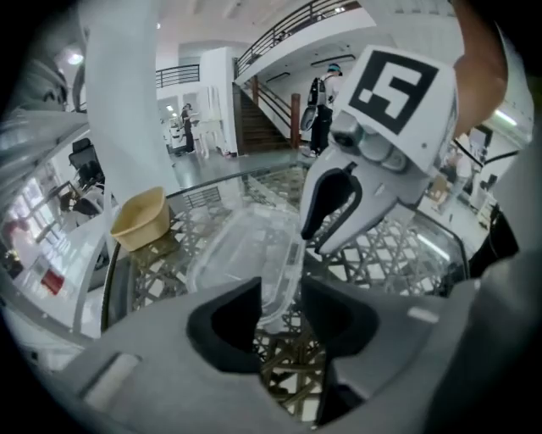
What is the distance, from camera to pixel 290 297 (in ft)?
0.424

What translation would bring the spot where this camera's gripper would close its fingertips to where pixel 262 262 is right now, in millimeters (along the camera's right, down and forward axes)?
(-27, 9, 56)

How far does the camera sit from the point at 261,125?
2.659 meters

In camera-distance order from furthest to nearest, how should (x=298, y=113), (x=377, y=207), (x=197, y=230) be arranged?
(x=298, y=113) → (x=197, y=230) → (x=377, y=207)

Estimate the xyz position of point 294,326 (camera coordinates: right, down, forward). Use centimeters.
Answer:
(1.8, 11.0, 10.4)

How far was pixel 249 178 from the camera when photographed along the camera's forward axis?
0.385m

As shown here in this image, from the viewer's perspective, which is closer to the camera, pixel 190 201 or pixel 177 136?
pixel 190 201

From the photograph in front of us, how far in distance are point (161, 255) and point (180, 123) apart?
4.106m

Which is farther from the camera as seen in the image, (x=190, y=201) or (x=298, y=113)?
(x=298, y=113)

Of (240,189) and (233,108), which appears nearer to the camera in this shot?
(240,189)

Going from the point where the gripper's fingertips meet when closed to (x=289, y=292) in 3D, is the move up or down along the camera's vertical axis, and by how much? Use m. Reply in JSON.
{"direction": "down", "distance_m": 0.034}

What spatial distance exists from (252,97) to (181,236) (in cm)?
434.4

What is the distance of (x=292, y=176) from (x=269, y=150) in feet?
8.119

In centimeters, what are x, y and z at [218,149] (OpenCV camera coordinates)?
(-129.5, -149.1, 255.5)

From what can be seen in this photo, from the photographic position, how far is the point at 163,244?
0.179 m

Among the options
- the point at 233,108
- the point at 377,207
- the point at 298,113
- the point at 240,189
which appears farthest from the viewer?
the point at 298,113

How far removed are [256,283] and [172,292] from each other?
0.402 ft

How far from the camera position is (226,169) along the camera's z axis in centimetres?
162.1

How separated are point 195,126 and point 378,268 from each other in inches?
161.39

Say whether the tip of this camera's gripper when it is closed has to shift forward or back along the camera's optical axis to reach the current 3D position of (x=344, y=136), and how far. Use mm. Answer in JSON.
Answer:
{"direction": "back", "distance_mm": 23}

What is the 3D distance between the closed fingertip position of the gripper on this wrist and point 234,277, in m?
0.075

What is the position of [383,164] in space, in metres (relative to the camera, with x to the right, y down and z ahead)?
(0.082, -0.039, 0.079)

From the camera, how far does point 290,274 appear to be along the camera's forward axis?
152 millimetres

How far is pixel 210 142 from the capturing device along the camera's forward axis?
248.9 cm

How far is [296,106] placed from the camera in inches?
86.93

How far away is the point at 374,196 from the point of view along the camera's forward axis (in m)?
0.094

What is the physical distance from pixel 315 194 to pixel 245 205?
174 millimetres
